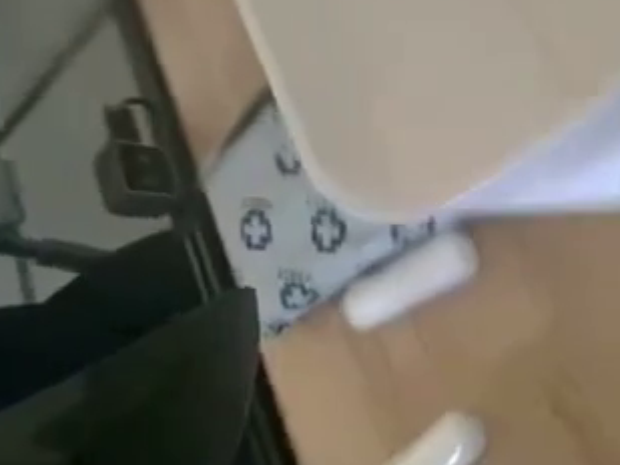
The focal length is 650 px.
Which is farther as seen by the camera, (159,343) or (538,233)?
(538,233)

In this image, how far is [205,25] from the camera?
1.606 feet

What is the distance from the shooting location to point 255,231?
38.2 centimetres

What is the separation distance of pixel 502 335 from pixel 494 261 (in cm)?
3.8

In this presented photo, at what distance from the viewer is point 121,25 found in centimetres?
55.4

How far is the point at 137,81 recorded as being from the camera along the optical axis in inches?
20.87

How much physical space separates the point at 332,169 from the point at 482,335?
24.2cm

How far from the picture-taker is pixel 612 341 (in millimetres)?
283

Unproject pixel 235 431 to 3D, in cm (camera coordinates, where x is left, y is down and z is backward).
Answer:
(1.0, 2.8, -9.4)

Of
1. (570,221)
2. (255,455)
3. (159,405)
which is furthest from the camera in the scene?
(255,455)

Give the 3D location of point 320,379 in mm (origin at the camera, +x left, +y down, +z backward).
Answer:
(-8, 90, -403)

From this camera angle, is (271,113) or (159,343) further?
(271,113)

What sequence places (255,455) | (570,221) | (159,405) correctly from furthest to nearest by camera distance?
(255,455) → (570,221) → (159,405)

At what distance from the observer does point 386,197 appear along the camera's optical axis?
108 millimetres

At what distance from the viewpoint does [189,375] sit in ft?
0.25

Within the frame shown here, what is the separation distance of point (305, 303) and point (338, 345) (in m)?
0.04

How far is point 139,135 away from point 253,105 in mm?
127

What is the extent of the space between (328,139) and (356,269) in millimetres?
241

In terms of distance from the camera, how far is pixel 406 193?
0.354 ft

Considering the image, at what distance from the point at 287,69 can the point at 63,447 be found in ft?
0.26

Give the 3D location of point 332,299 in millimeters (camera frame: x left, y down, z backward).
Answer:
(-15, 40, -398)

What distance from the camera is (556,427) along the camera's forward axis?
0.30 meters
